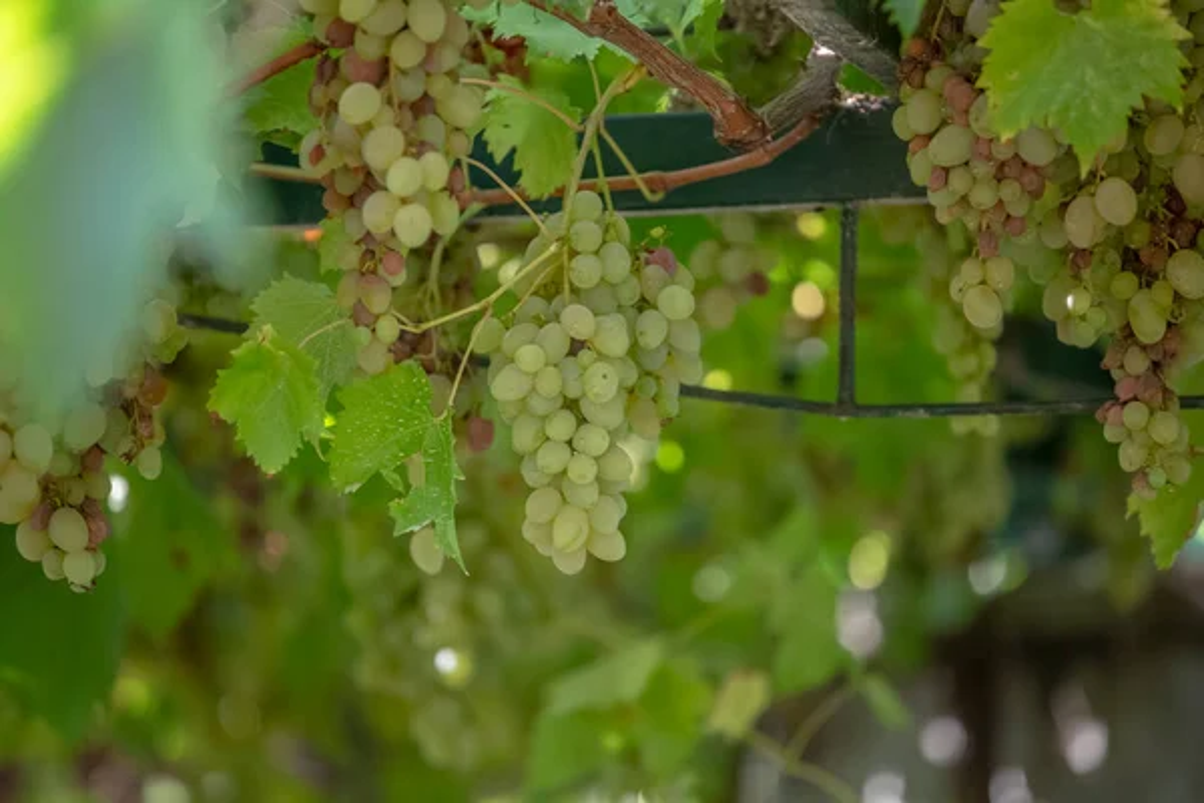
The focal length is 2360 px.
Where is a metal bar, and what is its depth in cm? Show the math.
Location: (645, 139)
Edge pixels: (247, 181), (904, 157)
Span in the image = √((904 − 247)² + (181 − 157)²) = 657 px
Actual span ≈ 40.7 cm
Depth = focal length × actual span ÷ span in the image = 2360 × 40.7 ÷ 657 = 146.2 cm
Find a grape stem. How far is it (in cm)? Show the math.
Location: (277, 67)
Edge pixels: (227, 93), (322, 43)
Span in the image = √((322 − 227)² + (93 − 43)²) = 107 px
Actual span ≈ 5.4 cm
Depth = focal length × actual span ÷ span in the image = 2360 × 5.4 ÷ 107 = 119.1 cm
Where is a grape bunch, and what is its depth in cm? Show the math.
Location: (588, 372)
Edge pixels: (568, 573), (600, 199)
Span in the image = √((600 − 568)² + (573 − 199)²) = 375 px
Actual span ≈ 19.1 cm
Depth = focal length × actual span ÷ span in the image = 2360 × 19.1 ÷ 375 = 120.2 cm
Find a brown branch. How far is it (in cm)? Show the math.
Location: (677, 175)
Edge pixels: (464, 203), (817, 127)
Span in the image = √((817 − 464)² + (203 − 127)²) = 361 px
Actual span ≈ 22.2 cm
Depth = focal length × actual span ÷ span in the image = 2360 × 22.2 ÷ 361 = 145.1 cm
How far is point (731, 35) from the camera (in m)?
1.616
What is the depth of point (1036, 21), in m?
1.138
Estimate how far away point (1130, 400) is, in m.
1.271
